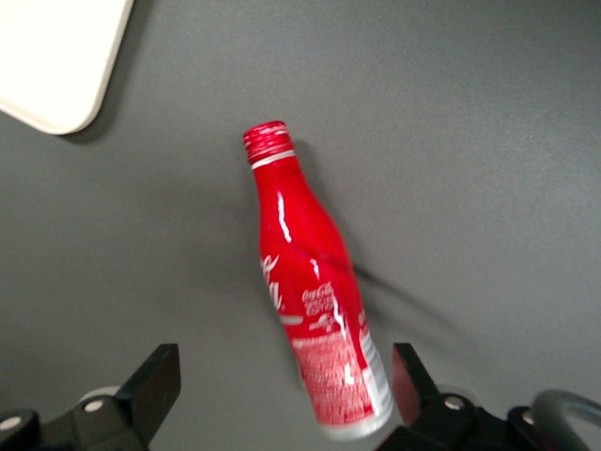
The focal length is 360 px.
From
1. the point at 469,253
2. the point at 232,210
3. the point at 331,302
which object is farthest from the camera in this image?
the point at 232,210

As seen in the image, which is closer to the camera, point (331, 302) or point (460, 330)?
point (331, 302)

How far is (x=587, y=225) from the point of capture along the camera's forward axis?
21.7cm

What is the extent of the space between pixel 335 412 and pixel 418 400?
4.86 inches

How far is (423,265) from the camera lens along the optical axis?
0.777ft

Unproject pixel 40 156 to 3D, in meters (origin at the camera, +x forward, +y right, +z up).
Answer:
(0.271, -0.199, 0.052)

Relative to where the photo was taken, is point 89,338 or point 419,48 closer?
point 419,48

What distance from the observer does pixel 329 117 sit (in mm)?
232

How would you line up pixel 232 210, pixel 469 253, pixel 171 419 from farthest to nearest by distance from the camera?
pixel 171 419
pixel 232 210
pixel 469 253

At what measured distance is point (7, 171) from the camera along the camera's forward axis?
27.7 centimetres

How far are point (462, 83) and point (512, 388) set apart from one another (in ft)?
0.659

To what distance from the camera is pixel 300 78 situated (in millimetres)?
231

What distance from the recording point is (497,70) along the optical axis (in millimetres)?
212

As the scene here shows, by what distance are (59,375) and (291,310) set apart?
0.747 ft

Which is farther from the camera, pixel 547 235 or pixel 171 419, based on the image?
pixel 171 419

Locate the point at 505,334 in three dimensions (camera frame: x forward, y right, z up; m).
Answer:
(0.235, 0.131, -0.071)

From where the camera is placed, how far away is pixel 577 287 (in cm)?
22.3

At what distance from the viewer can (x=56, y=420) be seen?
99mm

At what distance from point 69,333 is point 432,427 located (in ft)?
1.000

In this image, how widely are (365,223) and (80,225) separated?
21.4cm

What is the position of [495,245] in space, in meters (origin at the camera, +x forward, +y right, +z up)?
(0.227, 0.120, -0.013)

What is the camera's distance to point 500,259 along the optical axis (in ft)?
0.749

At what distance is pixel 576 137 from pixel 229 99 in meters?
0.214
